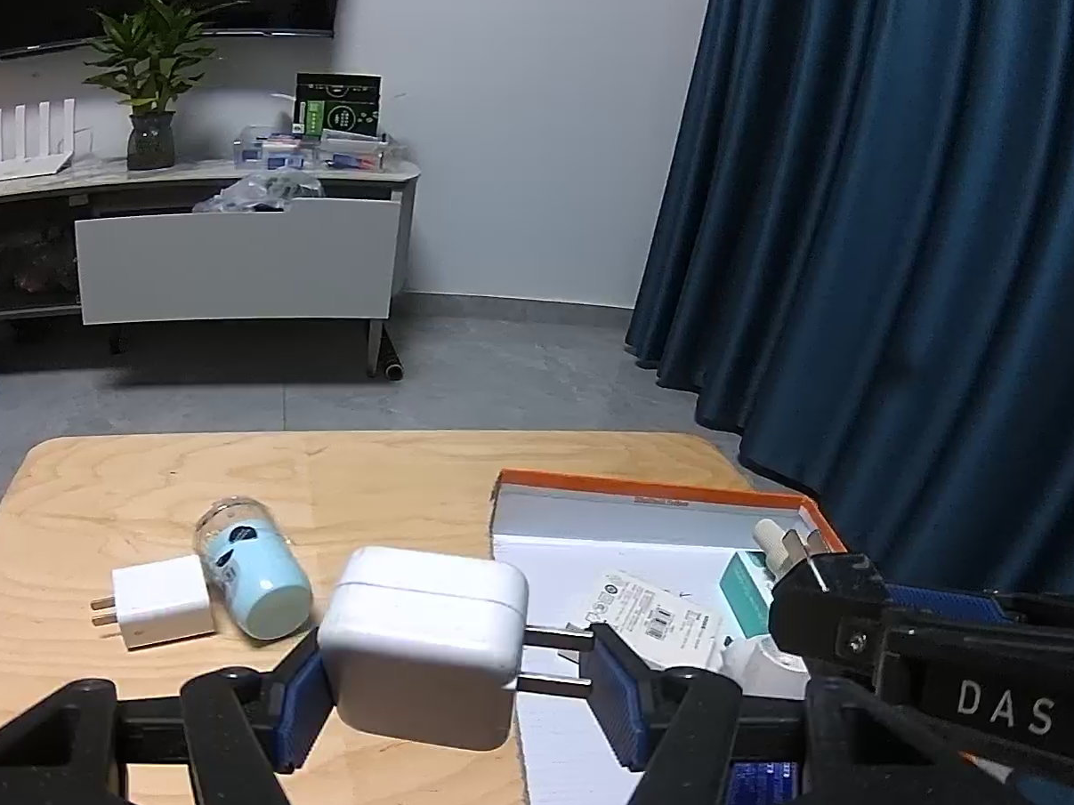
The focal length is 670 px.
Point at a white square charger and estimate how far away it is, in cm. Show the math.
Position in the image: (422, 643)
Endpoints: (317, 634), (520, 660)
Apparent size = √((520 - 317)² + (660 - 634)²) = 205 px
Real size ≈ 3.8 cm
Distance from the camera = focal length × real size / apparent size = 670 × 3.8 / 205 = 12.4 cm
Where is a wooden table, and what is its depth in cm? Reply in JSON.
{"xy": [110, 487], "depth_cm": 40.3}
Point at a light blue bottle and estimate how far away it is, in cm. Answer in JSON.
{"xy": [253, 581], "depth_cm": 30.2}
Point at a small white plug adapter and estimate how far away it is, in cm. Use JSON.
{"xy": [159, 600], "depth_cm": 29.8}
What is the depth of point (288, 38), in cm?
121.5
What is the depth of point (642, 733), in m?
0.101
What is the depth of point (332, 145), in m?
1.186
